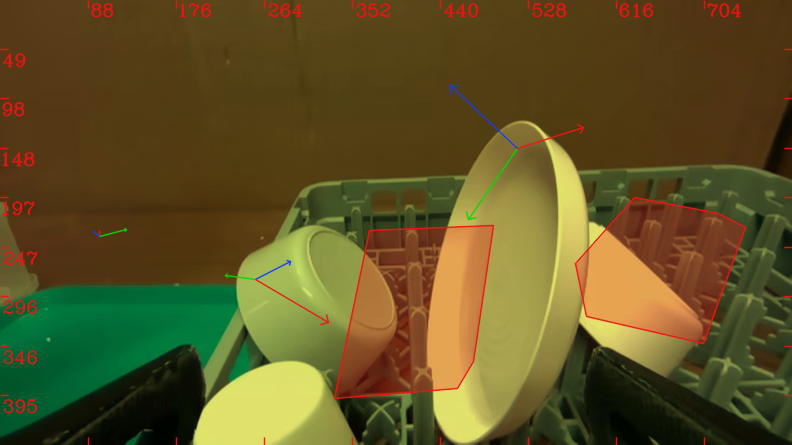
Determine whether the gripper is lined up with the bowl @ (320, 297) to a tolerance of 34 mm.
no
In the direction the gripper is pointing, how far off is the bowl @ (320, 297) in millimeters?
119 mm
